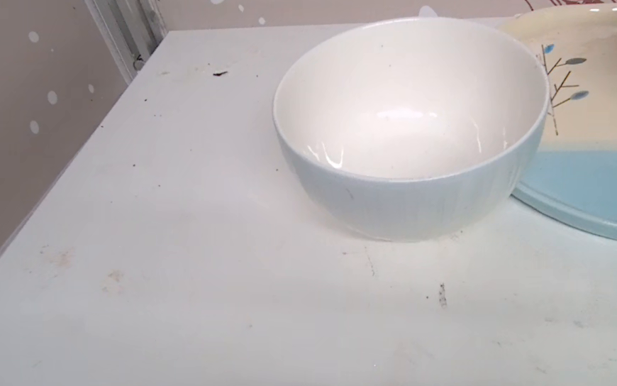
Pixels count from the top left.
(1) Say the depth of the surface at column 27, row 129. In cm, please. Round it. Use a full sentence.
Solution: Looking through the camera, the surface at column 27, row 129 is about 39cm away.
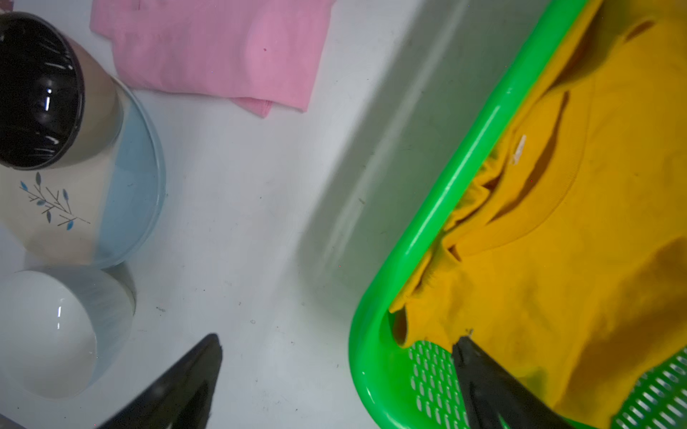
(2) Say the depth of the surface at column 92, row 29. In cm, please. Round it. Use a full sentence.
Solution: Looking through the camera, the surface at column 92, row 29 is about 24cm away.
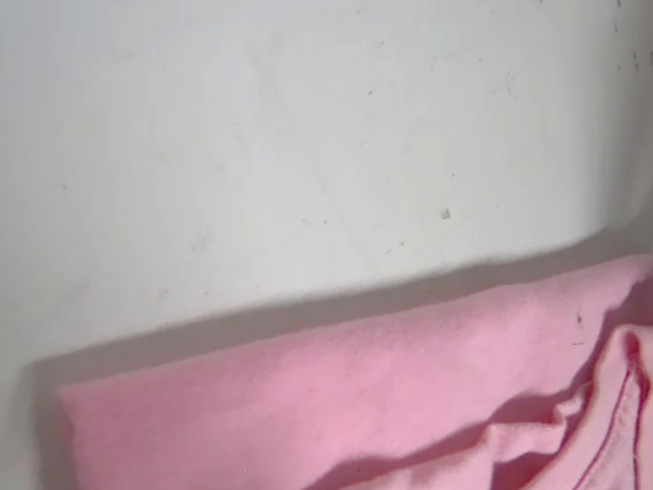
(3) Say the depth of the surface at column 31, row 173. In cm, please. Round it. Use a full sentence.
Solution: Looking through the camera, the surface at column 31, row 173 is about 9cm away.
